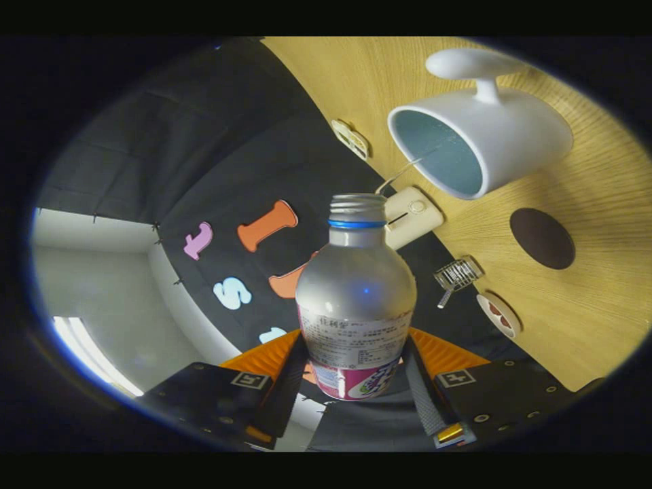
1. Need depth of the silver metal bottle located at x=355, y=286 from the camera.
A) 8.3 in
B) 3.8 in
B)
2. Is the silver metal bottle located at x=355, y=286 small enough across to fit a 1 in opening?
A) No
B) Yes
A)
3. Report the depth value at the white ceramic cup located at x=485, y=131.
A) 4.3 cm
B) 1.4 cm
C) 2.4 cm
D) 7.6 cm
D)
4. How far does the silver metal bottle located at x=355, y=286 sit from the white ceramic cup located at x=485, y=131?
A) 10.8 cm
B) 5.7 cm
A)
